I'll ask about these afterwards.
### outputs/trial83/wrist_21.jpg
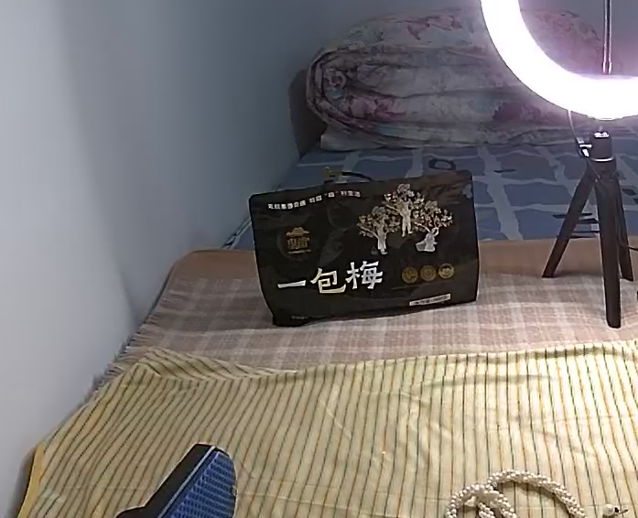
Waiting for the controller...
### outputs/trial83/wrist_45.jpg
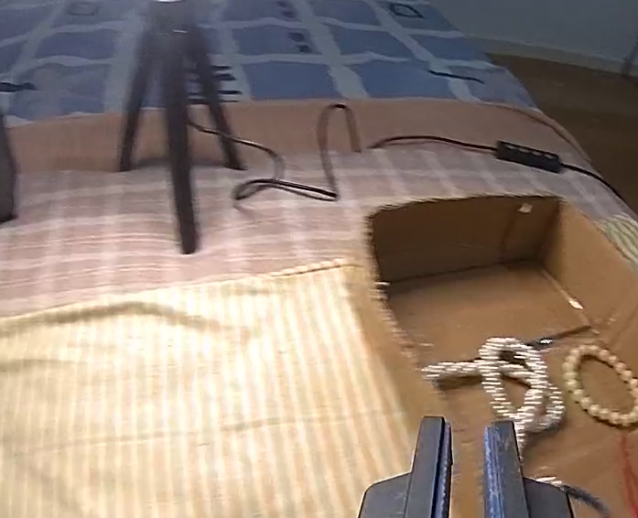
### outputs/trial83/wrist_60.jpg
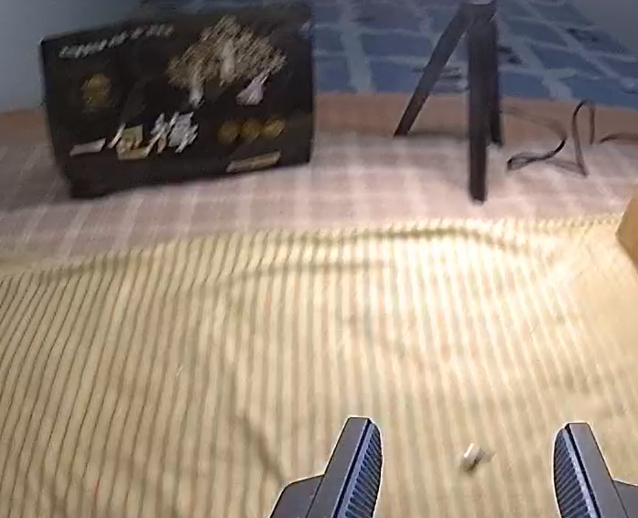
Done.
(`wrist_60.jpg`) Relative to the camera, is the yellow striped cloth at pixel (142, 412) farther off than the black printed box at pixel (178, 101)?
No.

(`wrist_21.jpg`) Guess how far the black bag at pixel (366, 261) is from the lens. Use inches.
23.4

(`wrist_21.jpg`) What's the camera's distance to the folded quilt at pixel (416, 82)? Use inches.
48.9

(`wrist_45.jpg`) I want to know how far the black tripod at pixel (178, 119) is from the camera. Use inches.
15.0

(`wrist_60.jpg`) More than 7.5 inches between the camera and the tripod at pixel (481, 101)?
Yes.

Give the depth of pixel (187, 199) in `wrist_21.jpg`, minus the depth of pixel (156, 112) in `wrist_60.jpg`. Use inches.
13.8

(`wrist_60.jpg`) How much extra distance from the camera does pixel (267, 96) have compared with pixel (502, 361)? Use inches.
5.5

